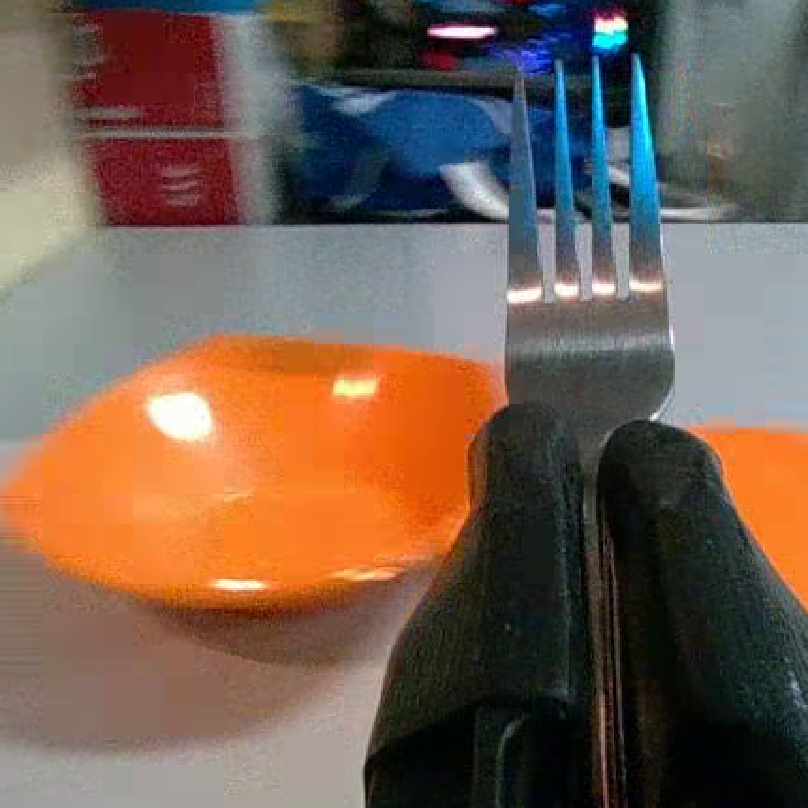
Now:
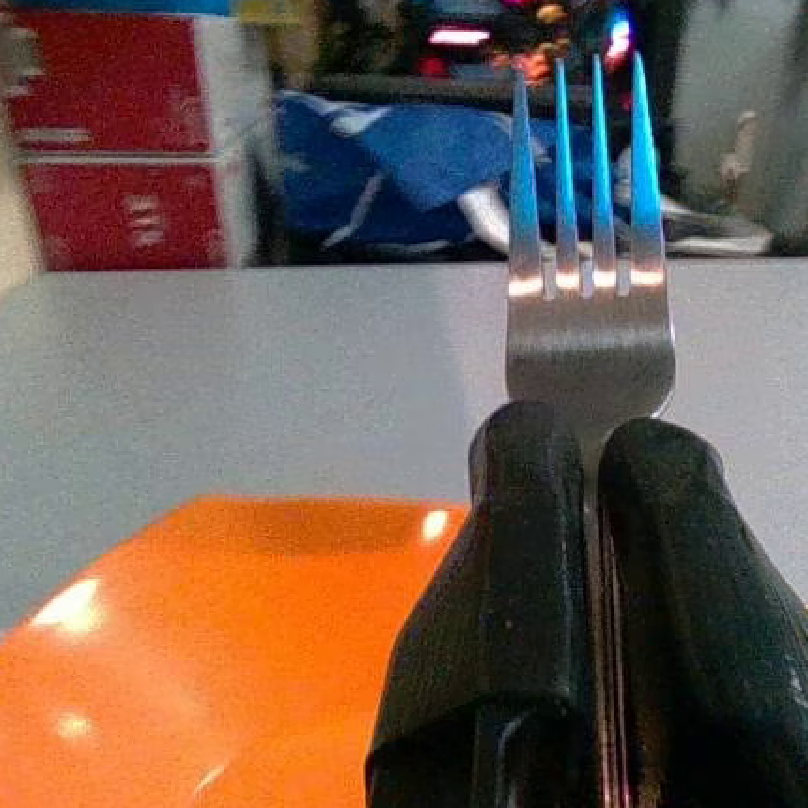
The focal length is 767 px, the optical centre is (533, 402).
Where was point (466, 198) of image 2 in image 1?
[461, 172]
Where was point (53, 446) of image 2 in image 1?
[110, 344]
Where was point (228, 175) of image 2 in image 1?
[254, 148]
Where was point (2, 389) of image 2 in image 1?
[70, 308]
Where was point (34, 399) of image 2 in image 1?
[95, 315]
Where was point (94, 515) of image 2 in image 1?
hidden
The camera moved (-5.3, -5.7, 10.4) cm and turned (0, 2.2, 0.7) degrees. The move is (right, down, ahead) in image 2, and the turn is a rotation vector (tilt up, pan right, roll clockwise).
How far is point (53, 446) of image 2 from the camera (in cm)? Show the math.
Match in image 1: (110, 344)
Lens distortion: small
With the camera's turn undone = (110, 344) rotated by (0, -2.2, -0.7) degrees = (70, 348)
Disparity in y = 348 - 446 = -98 px
Pixels from centre = 348 - 402 = -54 px
Depth = (focal length × move down - pixels from centre × move ahead) / disparity = (767 × (-5.7) - (-54) × 10.4) / (-98) = (-4371.9 - (-561.6)) / (-98) = -3810.3 / (-98) = 38.9 cm
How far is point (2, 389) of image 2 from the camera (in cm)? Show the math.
Match in image 1: (70, 308)
Lens distortion: small
With the camera's turn undone = (70, 308) rotated by (0, -2.2, -0.7) degrees = (28, 312)
Disparity in y = 312 - 389 = -77 px
Pixels from centre = 312 - 402 = -90 px
Depth = (focal length × move down - pixels from centre × move ahead) / disparity = (767 × (-5.7) - (-90) × 10.4) / (-77) = (-4371.9 - (-936)) / (-77) = -3435.9 / (-77) = 44.6 cm
